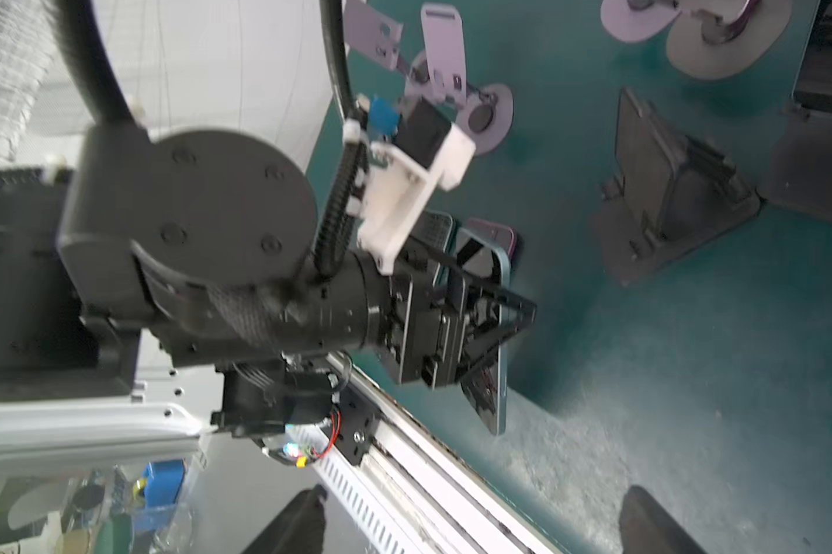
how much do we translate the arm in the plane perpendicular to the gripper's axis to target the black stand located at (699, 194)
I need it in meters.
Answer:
0.180 m right, then 0.009 m up
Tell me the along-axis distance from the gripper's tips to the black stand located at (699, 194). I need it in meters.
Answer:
~0.239 m
